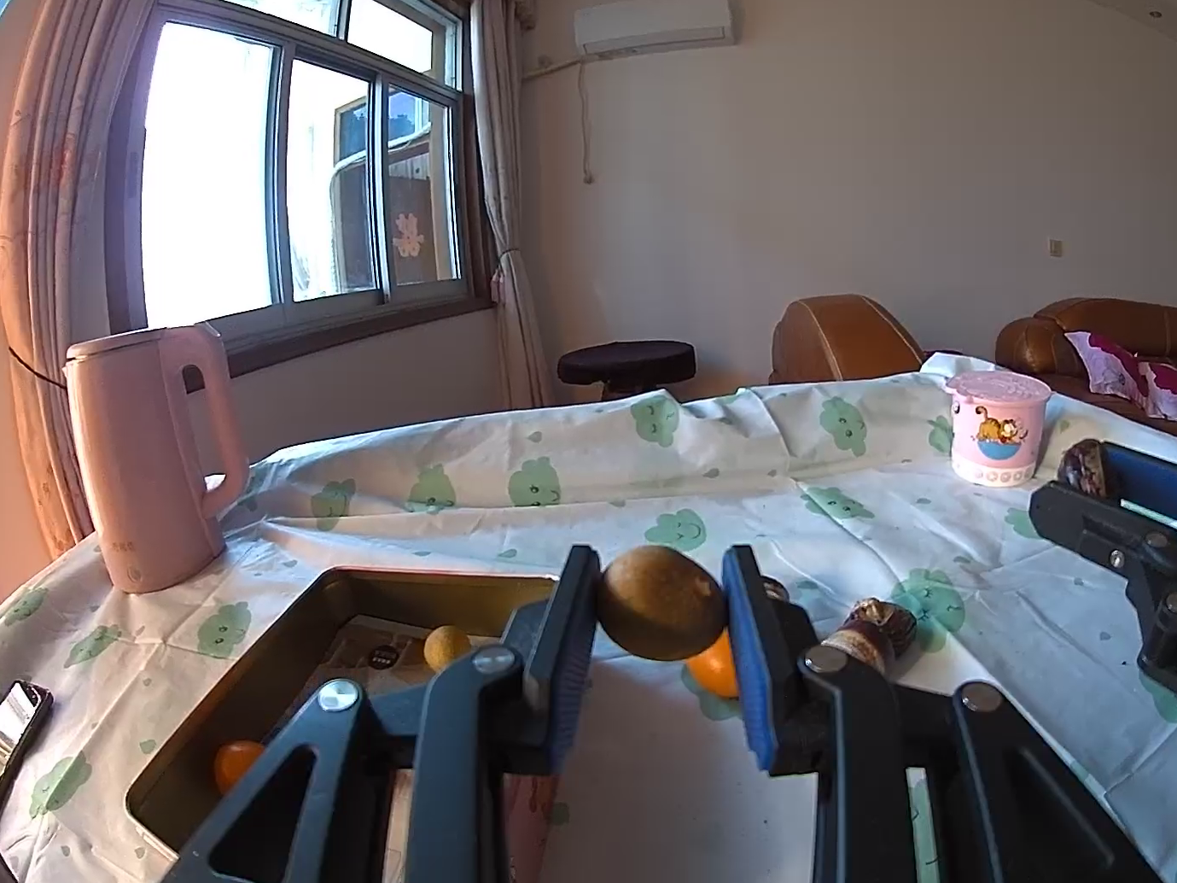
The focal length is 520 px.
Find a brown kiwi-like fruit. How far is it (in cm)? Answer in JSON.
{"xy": [662, 610], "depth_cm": 10.0}
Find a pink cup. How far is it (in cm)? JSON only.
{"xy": [999, 409], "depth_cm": 36.4}
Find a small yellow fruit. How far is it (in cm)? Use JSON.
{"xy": [449, 644], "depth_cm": 22.3}
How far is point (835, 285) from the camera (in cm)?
234.9
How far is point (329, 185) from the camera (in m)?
1.371
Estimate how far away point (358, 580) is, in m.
0.251
